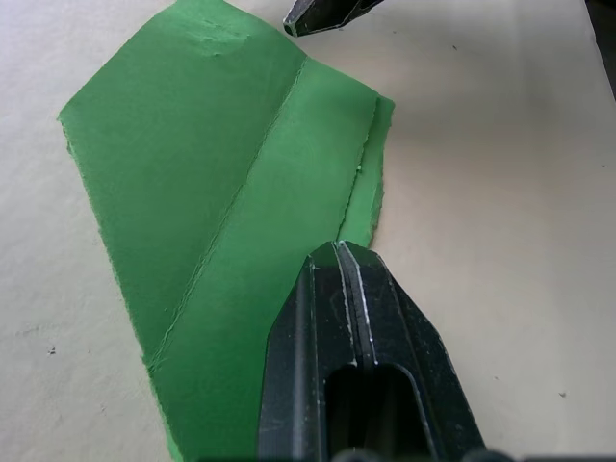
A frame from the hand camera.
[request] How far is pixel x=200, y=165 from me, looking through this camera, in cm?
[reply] 10.5 cm.
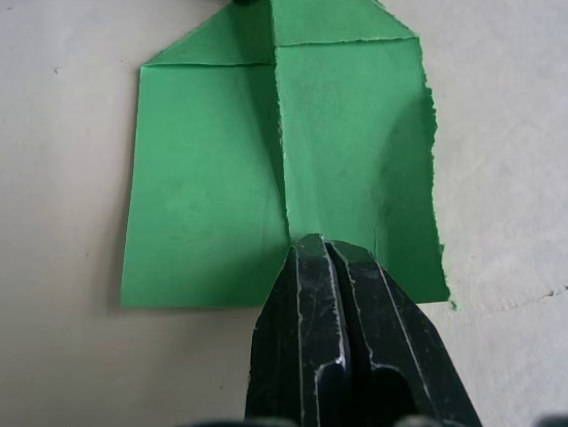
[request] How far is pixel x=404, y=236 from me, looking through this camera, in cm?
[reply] 10.8 cm.
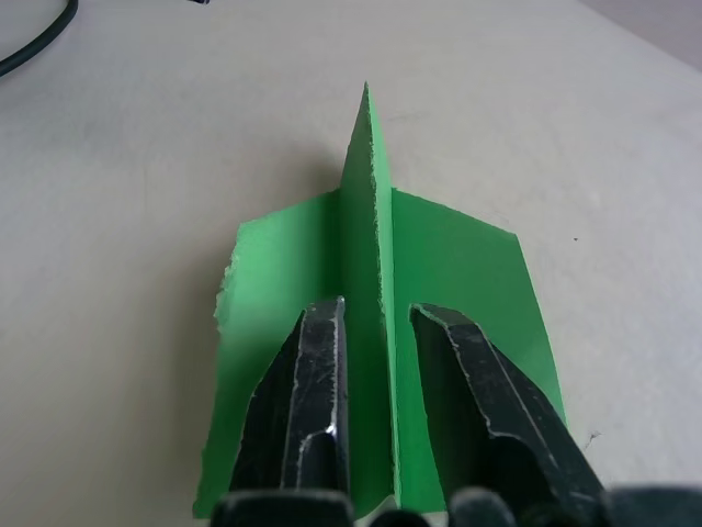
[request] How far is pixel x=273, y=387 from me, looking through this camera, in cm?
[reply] 6.5 cm.
